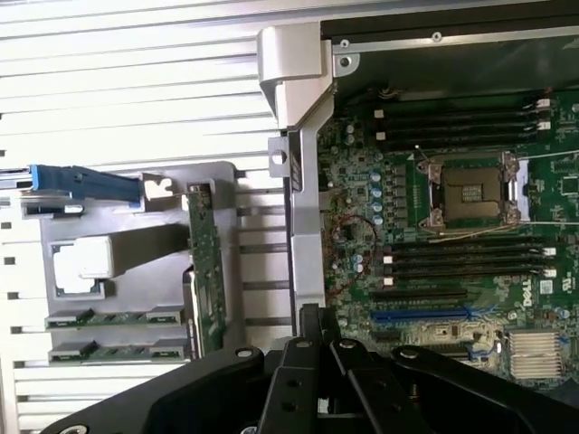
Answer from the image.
The picture puts the upright green circuit card at x=205, y=276 at a depth of 31.3 centimetres.
Of the spot at x=54, y=268 and the spot at x=316, y=163, the one in front from the camera's view is the spot at x=316, y=163.
When the spot at x=410, y=228 and the small square processor chip at x=81, y=263 are compared by distance to the camera, the closer is the small square processor chip at x=81, y=263.
The distance between the lens and the spot at x=389, y=152 is 34.5 centimetres.
The spot at x=520, y=34 sits 19.3 centimetres from the camera.
The camera sees the spot at x=233, y=22 at a depth of 36.6 centimetres.
